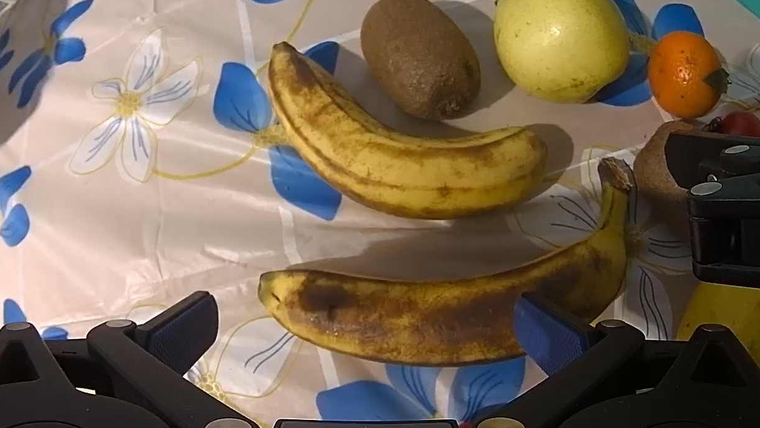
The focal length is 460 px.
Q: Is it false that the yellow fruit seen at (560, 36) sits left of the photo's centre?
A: Yes.
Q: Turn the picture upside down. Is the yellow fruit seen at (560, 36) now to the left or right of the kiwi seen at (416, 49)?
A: Left.
